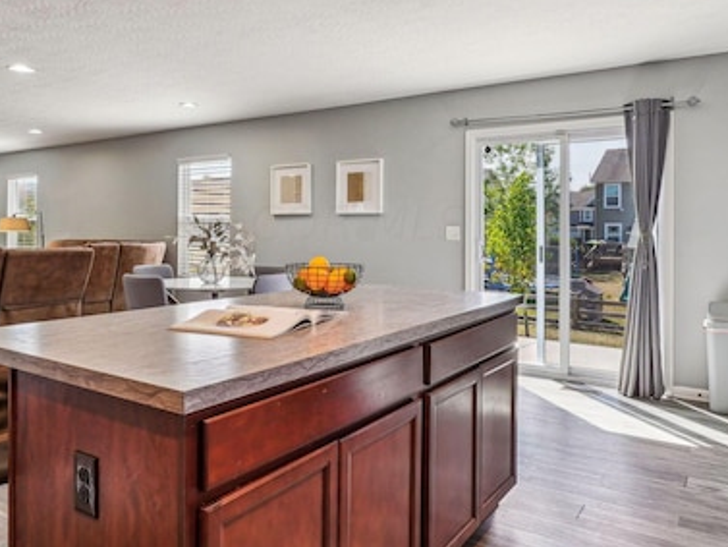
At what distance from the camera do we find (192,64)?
14.2 feet

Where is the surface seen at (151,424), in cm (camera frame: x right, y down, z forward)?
(-40, 28, 119)

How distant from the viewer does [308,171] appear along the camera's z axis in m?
6.12

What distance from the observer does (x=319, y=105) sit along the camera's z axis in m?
5.79

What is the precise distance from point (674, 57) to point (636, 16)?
1004 mm

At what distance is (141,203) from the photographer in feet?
25.0

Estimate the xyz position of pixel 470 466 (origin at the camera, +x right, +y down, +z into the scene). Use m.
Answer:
(0.36, 0.66, 2.23)

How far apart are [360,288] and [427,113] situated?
2884mm

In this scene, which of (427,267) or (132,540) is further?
(427,267)

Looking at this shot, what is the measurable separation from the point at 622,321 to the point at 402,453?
3396 mm

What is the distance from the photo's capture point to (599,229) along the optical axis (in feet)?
15.6

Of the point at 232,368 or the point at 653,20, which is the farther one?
the point at 653,20

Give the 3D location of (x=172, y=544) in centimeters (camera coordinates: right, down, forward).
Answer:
(-35, 49, 118)

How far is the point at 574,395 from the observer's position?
14.7ft

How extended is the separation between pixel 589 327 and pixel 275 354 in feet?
13.0

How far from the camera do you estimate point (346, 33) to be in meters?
3.64

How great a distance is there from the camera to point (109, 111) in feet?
19.7

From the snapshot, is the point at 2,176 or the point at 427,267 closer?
the point at 427,267

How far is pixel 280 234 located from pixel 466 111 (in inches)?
91.3

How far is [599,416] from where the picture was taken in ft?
13.2

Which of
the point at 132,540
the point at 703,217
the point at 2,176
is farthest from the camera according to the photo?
the point at 2,176

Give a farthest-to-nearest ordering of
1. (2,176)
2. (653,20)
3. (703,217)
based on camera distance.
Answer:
1. (2,176)
2. (703,217)
3. (653,20)

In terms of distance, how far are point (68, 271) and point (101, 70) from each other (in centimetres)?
184
